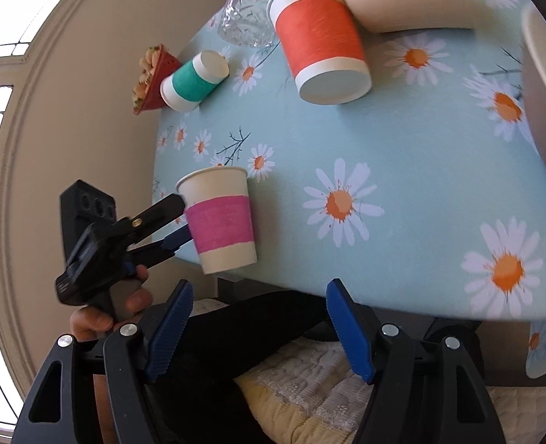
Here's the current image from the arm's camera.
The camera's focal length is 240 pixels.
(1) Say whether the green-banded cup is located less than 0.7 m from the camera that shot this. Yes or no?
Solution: yes
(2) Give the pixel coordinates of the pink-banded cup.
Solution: (220, 223)
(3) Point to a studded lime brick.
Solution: can't see any studded lime brick
